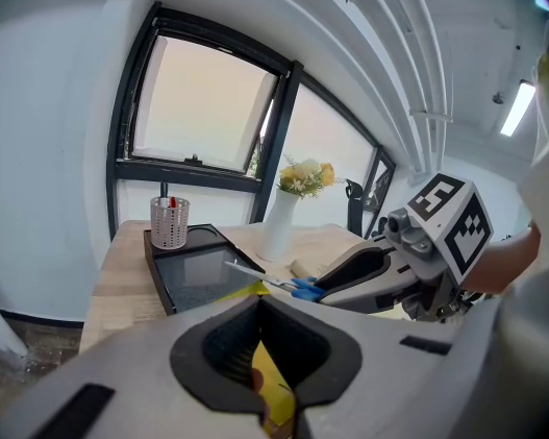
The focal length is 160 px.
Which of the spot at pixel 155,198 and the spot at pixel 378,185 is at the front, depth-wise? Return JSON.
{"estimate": "spot at pixel 155,198"}
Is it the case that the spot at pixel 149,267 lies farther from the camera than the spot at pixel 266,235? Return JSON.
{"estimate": false}
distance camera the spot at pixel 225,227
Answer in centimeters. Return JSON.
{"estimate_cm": 64.7}
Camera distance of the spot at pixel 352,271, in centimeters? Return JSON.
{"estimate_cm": 19.1}
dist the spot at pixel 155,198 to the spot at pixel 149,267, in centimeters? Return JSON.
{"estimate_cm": 16.7}
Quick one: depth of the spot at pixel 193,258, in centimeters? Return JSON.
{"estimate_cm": 32.0}
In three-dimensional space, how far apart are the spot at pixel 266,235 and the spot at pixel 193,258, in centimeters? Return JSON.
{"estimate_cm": 24.6}
